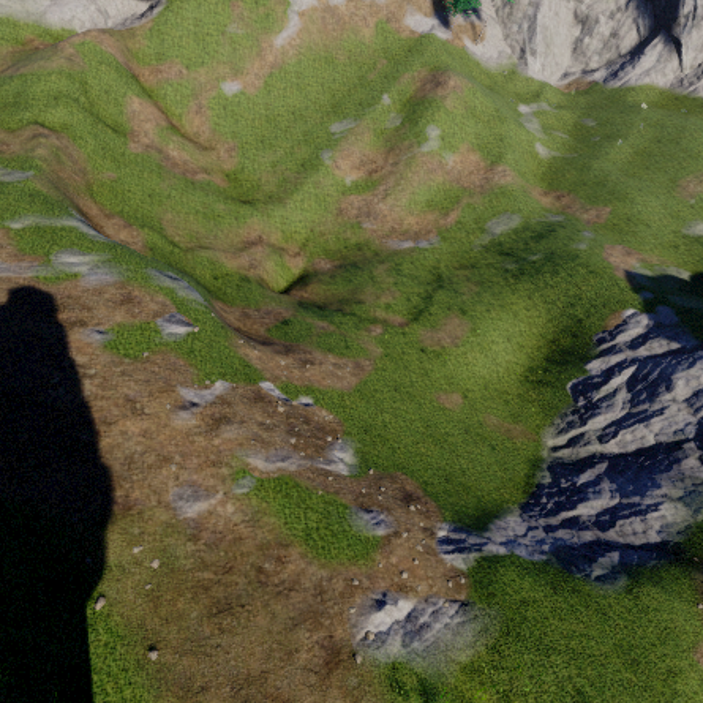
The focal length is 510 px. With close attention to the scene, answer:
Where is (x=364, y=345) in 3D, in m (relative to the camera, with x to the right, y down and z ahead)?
(0.82, -0.48, 33.16)

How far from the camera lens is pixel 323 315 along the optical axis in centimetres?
3542

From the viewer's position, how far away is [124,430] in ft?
65.0

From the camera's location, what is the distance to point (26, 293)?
77.4 ft

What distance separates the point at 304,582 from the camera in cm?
1744

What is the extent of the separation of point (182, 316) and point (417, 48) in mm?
46833

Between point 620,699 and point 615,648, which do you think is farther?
point 615,648

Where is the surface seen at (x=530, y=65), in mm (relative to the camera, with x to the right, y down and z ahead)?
(22434, -36065, 62140)

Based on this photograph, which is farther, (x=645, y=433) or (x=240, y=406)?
(x=645, y=433)

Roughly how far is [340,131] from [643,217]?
97.8ft

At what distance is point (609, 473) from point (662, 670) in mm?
11616

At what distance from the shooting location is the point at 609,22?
63.2 m

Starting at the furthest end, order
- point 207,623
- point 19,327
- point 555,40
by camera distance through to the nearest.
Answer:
point 555,40 → point 19,327 → point 207,623

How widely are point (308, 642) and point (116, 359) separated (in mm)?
14037

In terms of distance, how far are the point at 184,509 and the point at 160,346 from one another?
863 cm

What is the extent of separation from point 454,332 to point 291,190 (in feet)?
68.8

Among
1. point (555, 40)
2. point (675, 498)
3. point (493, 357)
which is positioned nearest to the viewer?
point (675, 498)

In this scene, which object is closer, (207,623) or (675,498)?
(207,623)

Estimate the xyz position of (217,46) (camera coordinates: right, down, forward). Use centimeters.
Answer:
(-1334, -3032, 4897)

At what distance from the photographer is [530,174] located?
169ft

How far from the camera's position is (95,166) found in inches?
1450

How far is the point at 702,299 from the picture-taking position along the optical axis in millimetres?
36903

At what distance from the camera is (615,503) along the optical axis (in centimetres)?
2550
